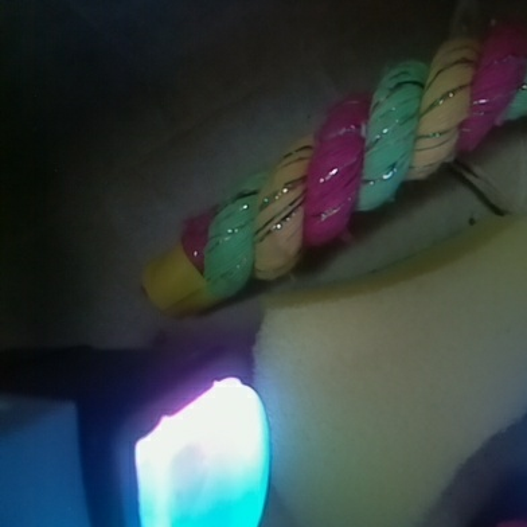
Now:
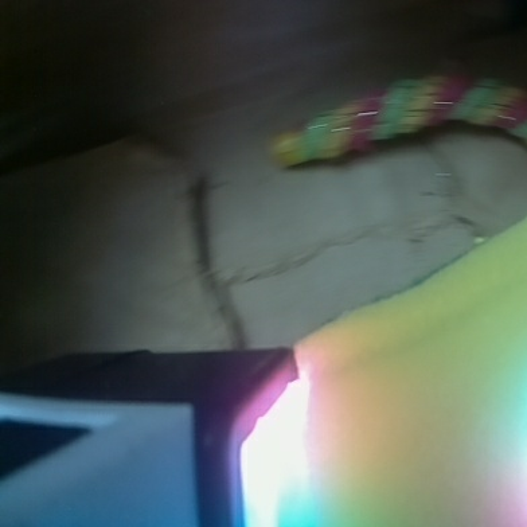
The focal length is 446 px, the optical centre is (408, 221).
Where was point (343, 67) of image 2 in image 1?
[245, 69]
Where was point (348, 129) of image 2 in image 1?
[299, 216]
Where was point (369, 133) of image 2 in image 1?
[342, 210]
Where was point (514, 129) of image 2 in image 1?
out of view
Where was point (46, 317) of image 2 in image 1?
out of view
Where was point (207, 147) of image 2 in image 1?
[29, 318]
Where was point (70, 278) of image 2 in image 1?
out of view
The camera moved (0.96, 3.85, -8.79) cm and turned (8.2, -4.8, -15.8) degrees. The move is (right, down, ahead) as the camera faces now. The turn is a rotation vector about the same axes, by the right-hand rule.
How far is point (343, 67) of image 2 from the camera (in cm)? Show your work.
Same point in image 1: (245, 69)
Lens distortion: small
With the camera's turn undone = (245, 69) rotated by (-8.2, 4.8, 15.8) degrees = (327, 109)
Disparity in y = 109 - 67 = 42 px
Pixels from centre = 109 - 221 = -112 px
Depth = (focal length * move down - pixels from centre * move ahead) / disparity = (446 * 3.85 - (-112) * (-8.79)) / 42 = (1717.1 - 984.48) / 42 = 732.62 / 42 = 17.4 cm
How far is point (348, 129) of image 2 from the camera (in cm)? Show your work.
Same point in image 1: (299, 216)
Lens distortion: small
With the camera's turn undone = (299, 216) rotated by (-8.2, 4.8, 15.8) degrees = (334, 255)
Disparity in y = 255 - 129 = 126 px
Pixels from centre = 255 - 221 = 34 px
Depth = (focal length * move down - pixels from centre * move ahead) / disparity = (446 * 3.85 - 34 * (-8.79)) / 126 = (1717.1 - (-298.86)) / 126 = 2015.96 / 126 = 16.0 cm
